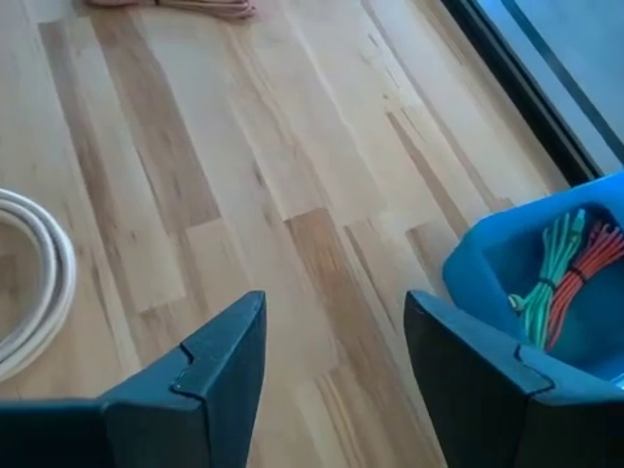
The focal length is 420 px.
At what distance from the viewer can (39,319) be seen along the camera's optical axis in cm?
26.6

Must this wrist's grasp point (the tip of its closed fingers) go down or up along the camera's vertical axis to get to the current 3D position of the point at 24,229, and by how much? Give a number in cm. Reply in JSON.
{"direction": "up", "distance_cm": 2.2}

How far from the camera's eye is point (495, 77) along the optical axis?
448 millimetres

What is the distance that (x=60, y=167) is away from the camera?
1.054 feet

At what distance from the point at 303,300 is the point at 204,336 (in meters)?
0.243

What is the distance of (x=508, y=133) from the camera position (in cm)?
42.1

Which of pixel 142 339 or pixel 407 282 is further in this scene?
pixel 407 282

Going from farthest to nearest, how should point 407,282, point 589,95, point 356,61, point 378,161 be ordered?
point 589,95, point 356,61, point 378,161, point 407,282

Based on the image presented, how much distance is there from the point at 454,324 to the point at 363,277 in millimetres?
250

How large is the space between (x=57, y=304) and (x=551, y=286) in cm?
35.2

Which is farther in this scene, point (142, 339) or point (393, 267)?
point (393, 267)

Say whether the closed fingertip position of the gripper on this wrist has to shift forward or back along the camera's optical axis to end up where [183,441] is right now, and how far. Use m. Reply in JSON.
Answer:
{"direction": "back", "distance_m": 0.060}

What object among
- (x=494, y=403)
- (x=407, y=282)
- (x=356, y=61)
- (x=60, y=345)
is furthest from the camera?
(x=356, y=61)

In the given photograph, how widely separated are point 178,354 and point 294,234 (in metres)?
0.268

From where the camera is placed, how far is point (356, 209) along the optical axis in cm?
35.6

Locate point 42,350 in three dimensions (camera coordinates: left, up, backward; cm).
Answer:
(17.7, -7.6, -27.0)

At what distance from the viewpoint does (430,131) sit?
0.403 meters

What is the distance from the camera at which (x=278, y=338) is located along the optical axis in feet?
0.996

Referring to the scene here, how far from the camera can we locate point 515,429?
62 millimetres

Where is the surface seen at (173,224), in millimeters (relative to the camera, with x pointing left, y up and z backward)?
(106, 8, -321)

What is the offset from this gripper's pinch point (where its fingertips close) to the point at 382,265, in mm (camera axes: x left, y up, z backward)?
(-49, -7, -231)

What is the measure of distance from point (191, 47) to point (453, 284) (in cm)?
31.3

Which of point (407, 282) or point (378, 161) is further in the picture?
point (378, 161)

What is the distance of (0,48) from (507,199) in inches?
18.31

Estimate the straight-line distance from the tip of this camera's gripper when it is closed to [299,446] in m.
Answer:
0.211

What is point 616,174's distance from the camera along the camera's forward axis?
1.111ft

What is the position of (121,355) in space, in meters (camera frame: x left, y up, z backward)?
(0.129, -0.082, -0.279)
